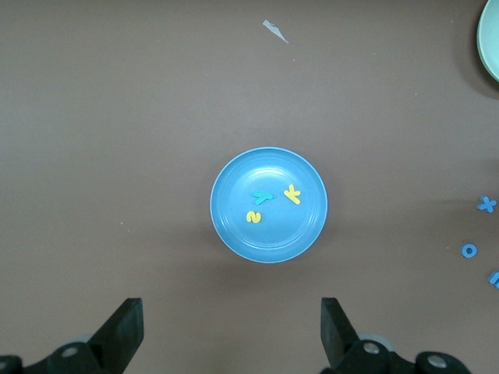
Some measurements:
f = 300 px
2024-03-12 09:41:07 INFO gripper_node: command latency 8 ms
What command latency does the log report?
8 ms
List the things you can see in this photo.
Plates or dishes, small colored letters, a white scrap, gripper fingers
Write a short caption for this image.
A robot gripper faces a blue plate holding small colorful letters on a plain brownish-gray surface.
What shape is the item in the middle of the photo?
It is round.
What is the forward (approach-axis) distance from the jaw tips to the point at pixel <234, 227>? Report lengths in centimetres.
about 36.2 centimeters
